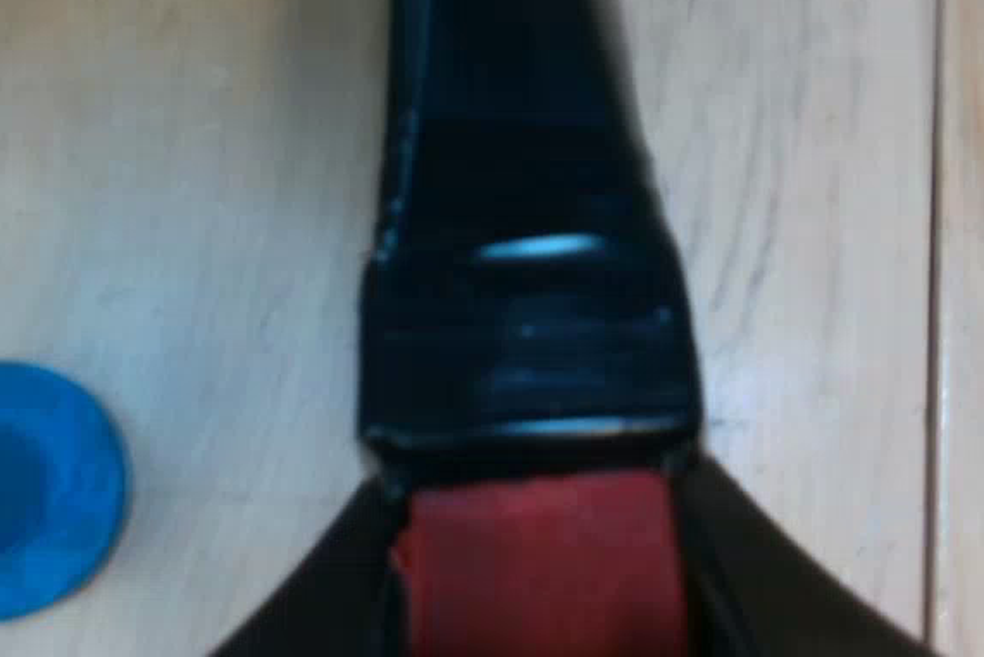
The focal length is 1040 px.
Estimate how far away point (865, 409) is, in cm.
22.4
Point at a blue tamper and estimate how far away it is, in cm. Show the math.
Position in the image: (33, 450)
Opposite edges: (35, 366), (35, 609)
Apparent size = 609 − 366 = 243 px
Real size ≈ 4.6 cm
Distance = focal length × real size / apparent size = 1040 × 4.6 / 243 = 19.7 cm
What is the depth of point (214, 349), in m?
0.223
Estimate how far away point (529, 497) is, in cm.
8.3
